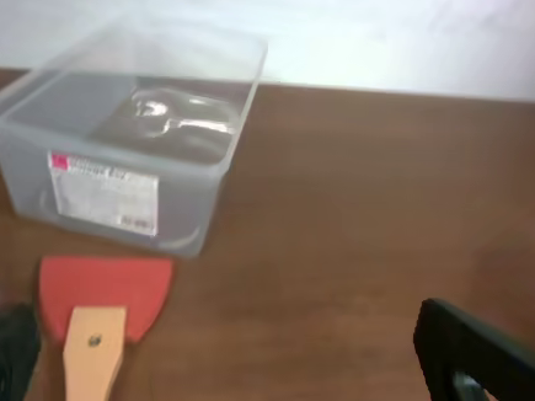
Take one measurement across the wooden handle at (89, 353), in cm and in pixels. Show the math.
Real size ≈ 3.3 cm
Edges: (64, 351), (120, 356)
Apparent size = √((120 − 64)² + (356 − 351)²) = 56 px
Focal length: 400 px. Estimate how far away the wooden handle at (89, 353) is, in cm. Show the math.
Distance = focal length × real size / apparent size = 400 × 3.3 / 56 = 23.6 cm
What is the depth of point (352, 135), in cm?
55.2
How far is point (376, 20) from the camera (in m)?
0.612
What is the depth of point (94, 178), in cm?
28.1
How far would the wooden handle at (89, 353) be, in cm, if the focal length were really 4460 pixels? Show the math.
Distance = focal length × real size / apparent size = 4460 × 3.3 / 56 = 262.8 cm
